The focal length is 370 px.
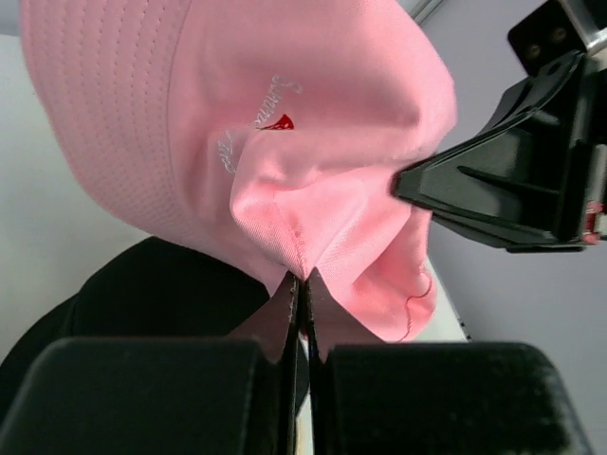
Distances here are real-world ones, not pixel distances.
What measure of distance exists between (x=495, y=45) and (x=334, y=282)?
760 mm

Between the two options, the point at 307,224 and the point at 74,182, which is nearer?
the point at 307,224

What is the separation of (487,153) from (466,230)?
4.4cm

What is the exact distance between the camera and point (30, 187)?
0.433 m

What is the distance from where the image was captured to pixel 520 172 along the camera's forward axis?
0.191 metres

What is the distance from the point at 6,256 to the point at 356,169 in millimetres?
418

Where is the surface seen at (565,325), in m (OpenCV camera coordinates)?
(0.502, 0.185, 0.712)

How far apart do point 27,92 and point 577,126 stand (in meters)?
0.591

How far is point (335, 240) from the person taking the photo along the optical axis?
0.496ft

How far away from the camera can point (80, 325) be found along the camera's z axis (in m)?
0.213

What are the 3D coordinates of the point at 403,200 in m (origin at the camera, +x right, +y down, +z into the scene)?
(0.047, -0.015, 0.181)

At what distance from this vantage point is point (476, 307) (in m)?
0.833

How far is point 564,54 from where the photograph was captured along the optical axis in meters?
0.204

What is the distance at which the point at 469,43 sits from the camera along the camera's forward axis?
74.5 centimetres

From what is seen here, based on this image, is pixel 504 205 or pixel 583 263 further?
pixel 583 263

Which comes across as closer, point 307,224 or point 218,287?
point 307,224

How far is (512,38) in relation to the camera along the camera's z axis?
0.802 feet

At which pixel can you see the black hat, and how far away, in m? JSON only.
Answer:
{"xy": [143, 299], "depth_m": 0.224}
